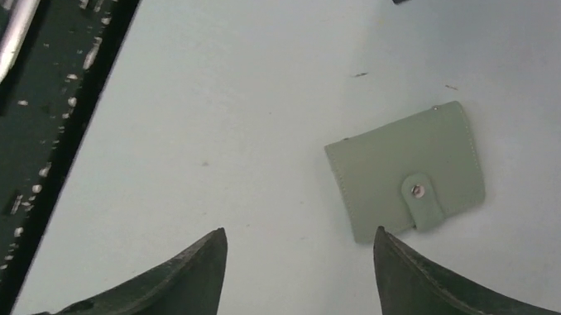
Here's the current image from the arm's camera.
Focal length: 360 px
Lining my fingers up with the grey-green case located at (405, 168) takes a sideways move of 8 cm to the right.
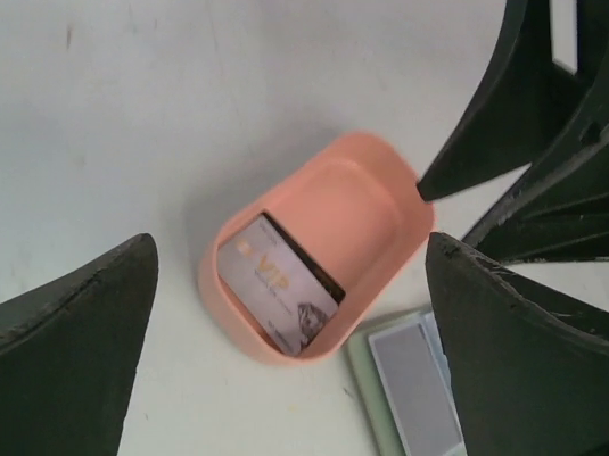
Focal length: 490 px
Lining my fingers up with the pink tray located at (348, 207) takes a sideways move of 4 cm to the right.
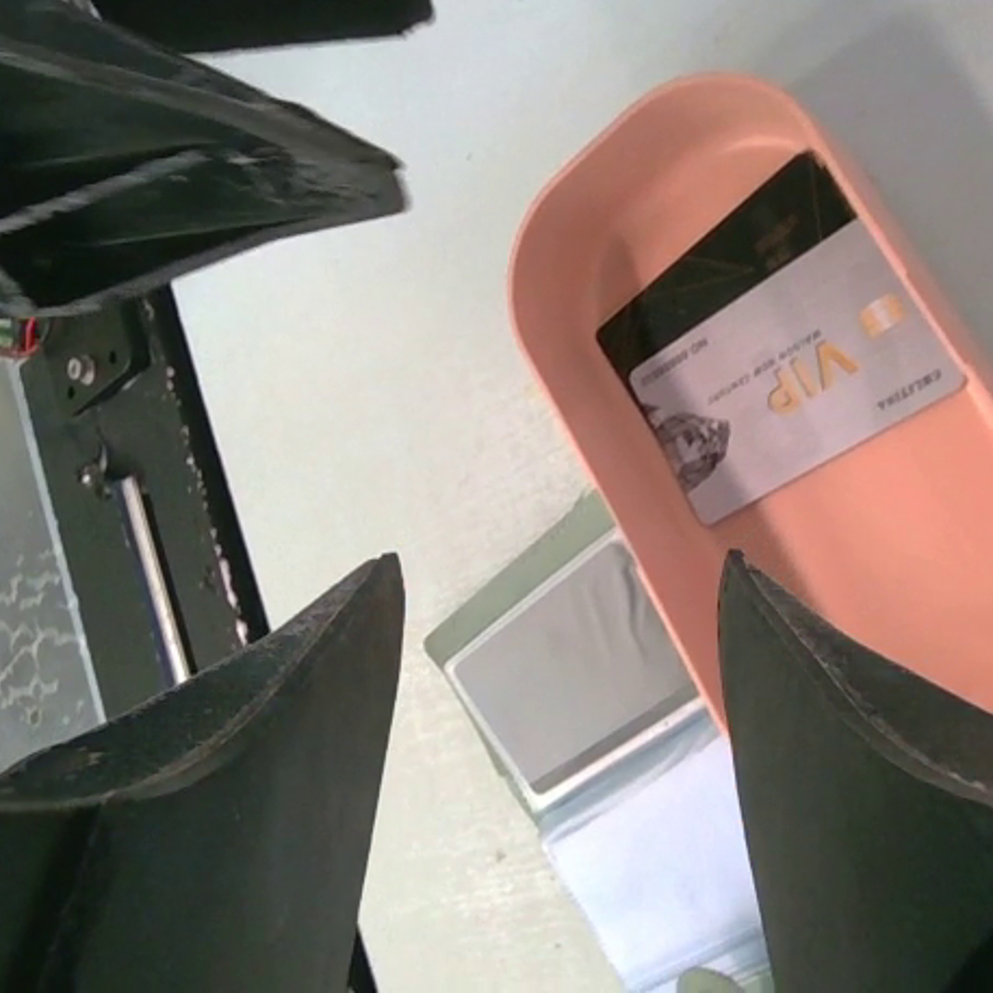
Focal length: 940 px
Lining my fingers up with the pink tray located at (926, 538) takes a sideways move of 10 cm to the right.
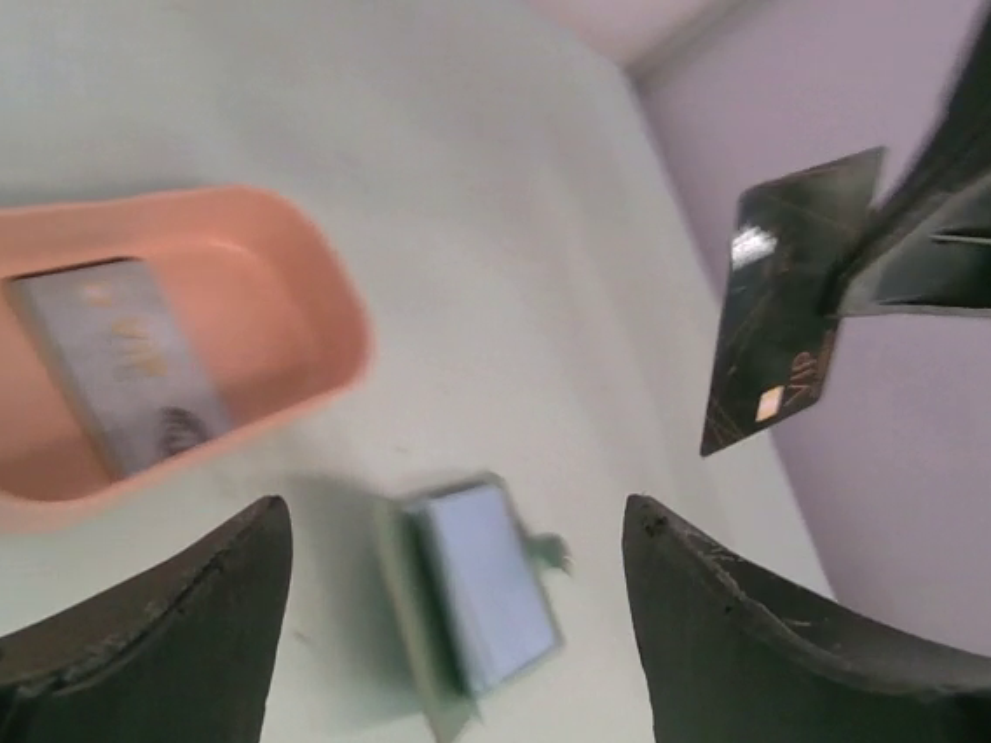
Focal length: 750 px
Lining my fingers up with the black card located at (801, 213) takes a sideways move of 9 cm to the right.
